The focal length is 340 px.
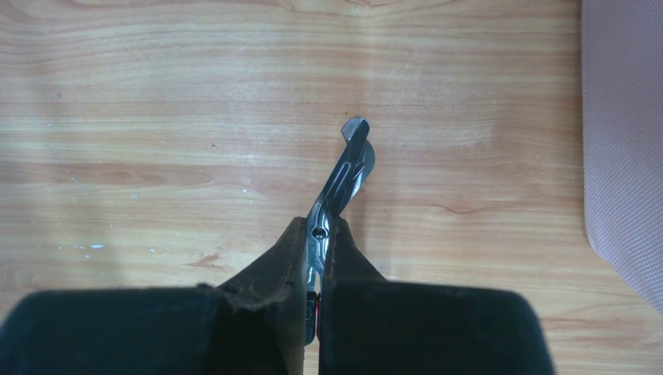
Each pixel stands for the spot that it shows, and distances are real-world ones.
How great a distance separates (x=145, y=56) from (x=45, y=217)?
13.4cm

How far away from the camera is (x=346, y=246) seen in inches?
4.25

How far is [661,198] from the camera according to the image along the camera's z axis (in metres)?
0.120

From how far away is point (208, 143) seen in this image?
18.0cm

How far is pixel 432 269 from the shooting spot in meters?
0.210

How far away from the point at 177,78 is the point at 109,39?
0.116ft

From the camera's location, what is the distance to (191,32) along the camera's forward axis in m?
0.155

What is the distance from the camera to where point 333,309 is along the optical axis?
3.2cm

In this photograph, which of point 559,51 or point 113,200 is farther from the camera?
point 113,200

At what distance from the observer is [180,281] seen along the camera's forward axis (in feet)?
0.755

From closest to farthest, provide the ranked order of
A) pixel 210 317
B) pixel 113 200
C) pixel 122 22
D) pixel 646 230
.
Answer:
pixel 210 317, pixel 646 230, pixel 122 22, pixel 113 200

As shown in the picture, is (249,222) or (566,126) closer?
(566,126)

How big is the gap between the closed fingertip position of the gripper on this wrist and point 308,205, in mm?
46

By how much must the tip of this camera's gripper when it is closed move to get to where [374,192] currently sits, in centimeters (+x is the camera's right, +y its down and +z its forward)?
(3.2, -1.4, 3.8)

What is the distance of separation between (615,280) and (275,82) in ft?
0.765

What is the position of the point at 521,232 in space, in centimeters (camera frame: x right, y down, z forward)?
(11.2, 2.7, 19.3)

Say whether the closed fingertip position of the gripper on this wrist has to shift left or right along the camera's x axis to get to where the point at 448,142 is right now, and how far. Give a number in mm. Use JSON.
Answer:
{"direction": "right", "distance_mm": 67}

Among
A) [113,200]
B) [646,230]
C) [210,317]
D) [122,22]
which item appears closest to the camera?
[210,317]

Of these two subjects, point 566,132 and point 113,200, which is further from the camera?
point 113,200

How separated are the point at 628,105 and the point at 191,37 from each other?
18.3 cm

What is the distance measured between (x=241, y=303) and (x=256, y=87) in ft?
0.458

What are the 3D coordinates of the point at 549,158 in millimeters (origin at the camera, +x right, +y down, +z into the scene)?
(114, -14, 171)

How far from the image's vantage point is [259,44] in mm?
155

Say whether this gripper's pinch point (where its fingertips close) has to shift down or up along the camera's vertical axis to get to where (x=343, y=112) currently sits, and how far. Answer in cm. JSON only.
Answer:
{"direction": "up", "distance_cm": 5.4}

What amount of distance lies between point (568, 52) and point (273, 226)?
0.566 feet

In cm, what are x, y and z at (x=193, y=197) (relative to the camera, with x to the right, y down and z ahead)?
(-7.9, 0.7, 19.7)

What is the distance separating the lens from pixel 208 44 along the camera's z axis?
0.513ft
